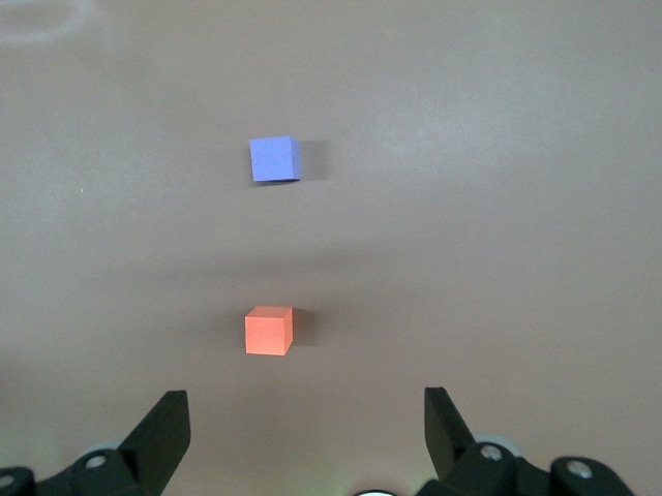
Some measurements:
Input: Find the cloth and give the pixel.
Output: No cloth in this image
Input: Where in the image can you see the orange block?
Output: (x=269, y=330)
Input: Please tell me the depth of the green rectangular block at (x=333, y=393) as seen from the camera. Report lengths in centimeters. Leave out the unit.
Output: No green rectangular block in view
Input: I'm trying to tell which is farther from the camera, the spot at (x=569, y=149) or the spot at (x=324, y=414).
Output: spot at (x=324, y=414)
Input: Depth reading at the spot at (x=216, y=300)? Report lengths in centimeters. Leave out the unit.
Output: 68.5
